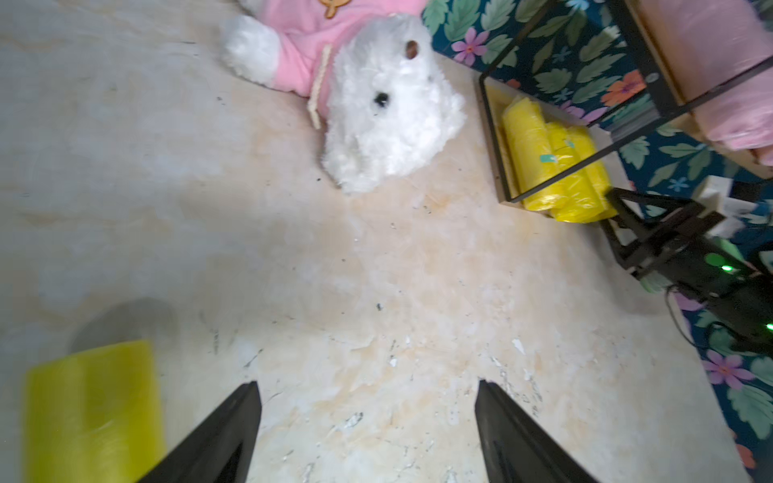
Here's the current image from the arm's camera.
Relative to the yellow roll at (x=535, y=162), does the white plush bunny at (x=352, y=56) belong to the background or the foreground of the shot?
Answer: the foreground
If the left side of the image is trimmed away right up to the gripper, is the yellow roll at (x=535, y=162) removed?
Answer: no
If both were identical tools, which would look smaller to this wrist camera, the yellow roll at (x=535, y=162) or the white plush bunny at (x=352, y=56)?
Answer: the yellow roll
